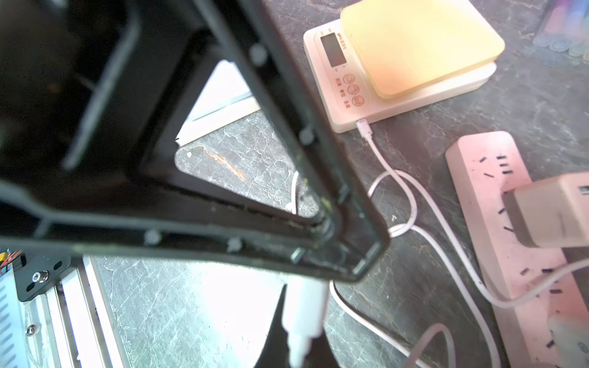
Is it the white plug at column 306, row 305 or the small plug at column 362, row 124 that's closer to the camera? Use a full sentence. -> Of the white plug at column 306, row 305 and the small plug at column 362, row 124, nearest the camera position is the white plug.
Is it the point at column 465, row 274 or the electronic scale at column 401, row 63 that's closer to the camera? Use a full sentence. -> Of the point at column 465, row 274 and the electronic scale at column 401, row 63, nearest the camera position is the point at column 465, row 274.
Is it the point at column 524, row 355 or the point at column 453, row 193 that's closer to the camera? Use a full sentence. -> Of the point at column 524, row 355 and the point at column 453, row 193, nearest the camera position is the point at column 524, row 355.
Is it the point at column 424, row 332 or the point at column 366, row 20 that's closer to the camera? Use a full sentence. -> Of the point at column 424, row 332 and the point at column 366, row 20, nearest the camera position is the point at column 424, row 332.
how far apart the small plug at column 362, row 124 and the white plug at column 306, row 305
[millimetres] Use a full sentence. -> From the small plug at column 362, row 124 to the white plug at column 306, row 305 it is 188 mm.
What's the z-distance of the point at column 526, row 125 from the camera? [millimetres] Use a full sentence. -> In this image, the depth of the point at column 526, row 125 is roughly 207 mm.
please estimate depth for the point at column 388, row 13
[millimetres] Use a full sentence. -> From the look of it, the point at column 388, row 13 is 231 mm from the camera.
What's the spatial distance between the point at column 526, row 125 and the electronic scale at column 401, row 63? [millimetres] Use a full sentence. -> Measured point to point, the point at column 526, row 125 and the electronic scale at column 401, row 63 are 138 mm apart.
